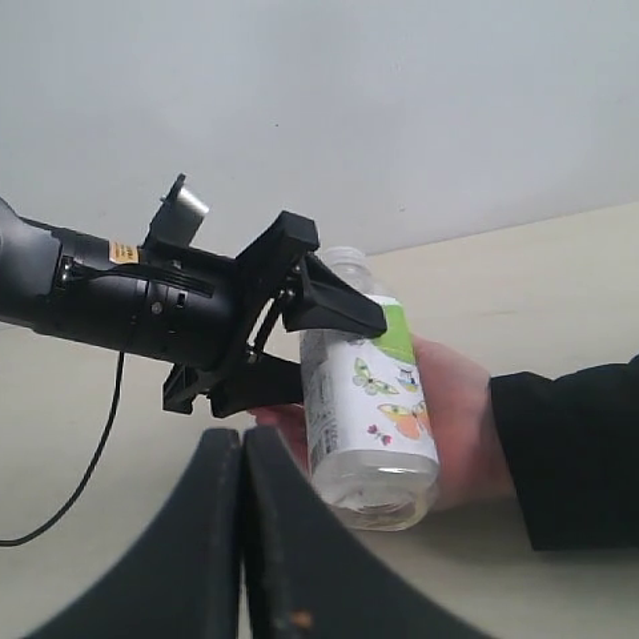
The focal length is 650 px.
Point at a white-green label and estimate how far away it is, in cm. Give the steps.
Position in the image: (369, 398)
Endpoints: (303, 386), (419, 376)
Span in pixels = sqrt((419 - 303)^2 + (386 - 376)^2) = 116 px
Actual span ≈ 6.0 cm
Depth = focal length * actual span / span in pixels = 650 * 6.0 / 116 = 33.6 cm
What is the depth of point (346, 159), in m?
0.652
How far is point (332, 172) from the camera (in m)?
0.664
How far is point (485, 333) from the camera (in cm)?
53.7
